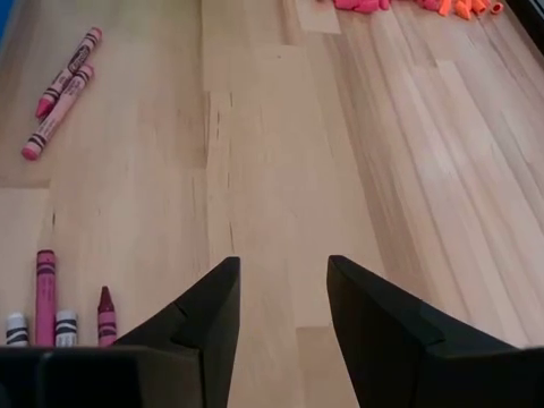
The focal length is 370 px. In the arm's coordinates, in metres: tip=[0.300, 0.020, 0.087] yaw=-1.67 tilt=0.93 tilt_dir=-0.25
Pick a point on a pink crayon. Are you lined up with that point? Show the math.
Pink crayon: pixel (86, 47)
Spot straight below the gripper: (235, 339)
Offset right in the image ≈ -0.116 m
Offset up in the image ≈ 0.196 m
Image right, in the arm's axes = (cos(yaw), sin(yaw)) = (cos(-1.67), sin(-1.67)) = (-0.099, -0.995)
Image up, in the arm's axes = (-sin(yaw), cos(yaw)) = (0.995, -0.099)
Move = offset right · image right + offset up · image up = -0.116 · (-0.099, -0.995) + 0.196 · (0.995, -0.099) = (0.207, 0.096) m
Goal = tip + move = (0.300, 0.020) + (0.207, 0.096) = (0.507, 0.116) m
Distance to move = √(0.207² + 0.096²) = 0.228 m
Lined up (within 0.02 m)? 0.228 ≥ 0.02, so no
